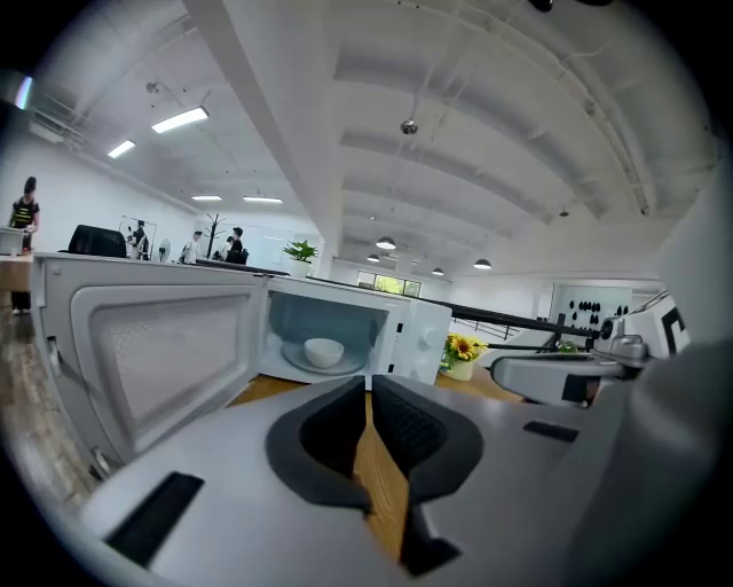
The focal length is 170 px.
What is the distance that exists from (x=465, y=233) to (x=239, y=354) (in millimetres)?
5846

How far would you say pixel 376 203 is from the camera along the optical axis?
4248 millimetres

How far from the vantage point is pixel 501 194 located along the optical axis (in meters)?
2.905

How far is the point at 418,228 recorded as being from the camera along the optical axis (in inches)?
190.68

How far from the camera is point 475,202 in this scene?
11.424ft

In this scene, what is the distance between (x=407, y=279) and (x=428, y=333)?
5875mm

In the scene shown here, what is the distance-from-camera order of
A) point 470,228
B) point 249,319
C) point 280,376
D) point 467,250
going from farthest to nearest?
point 467,250
point 470,228
point 280,376
point 249,319

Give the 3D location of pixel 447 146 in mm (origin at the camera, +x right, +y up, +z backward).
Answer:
(1347, 2509, -2241)

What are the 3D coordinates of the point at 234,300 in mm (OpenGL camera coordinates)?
(-229, -12, -254)

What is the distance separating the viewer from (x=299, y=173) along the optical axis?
5.539 feet

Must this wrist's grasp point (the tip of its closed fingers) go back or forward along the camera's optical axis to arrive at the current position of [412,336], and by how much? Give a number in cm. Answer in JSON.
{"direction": "forward", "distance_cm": 25.6}

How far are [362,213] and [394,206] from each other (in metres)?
1.023

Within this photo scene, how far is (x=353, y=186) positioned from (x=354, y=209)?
86.1cm

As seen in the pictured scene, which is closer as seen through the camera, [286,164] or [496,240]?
[286,164]

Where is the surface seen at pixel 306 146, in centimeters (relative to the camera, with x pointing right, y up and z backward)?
(-69.9, 169.1, -155.5)

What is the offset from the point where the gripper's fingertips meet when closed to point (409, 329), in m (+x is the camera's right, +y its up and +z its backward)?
(0.084, -0.025, -0.261)

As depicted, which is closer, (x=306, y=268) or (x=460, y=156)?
(x=306, y=268)

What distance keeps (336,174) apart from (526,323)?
154.22 inches

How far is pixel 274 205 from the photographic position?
4030mm

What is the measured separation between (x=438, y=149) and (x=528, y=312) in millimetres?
4635

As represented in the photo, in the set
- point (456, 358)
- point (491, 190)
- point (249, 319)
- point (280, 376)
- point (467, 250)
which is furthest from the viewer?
point (467, 250)

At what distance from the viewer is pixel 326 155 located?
2281 mm

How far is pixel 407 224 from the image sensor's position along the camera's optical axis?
15.900ft

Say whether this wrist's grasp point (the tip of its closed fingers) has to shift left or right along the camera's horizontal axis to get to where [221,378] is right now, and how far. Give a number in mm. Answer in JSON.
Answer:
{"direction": "left", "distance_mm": 266}

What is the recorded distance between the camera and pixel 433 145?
2.294 meters

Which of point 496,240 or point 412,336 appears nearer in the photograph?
point 412,336

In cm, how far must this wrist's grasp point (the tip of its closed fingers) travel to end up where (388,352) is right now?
29.9
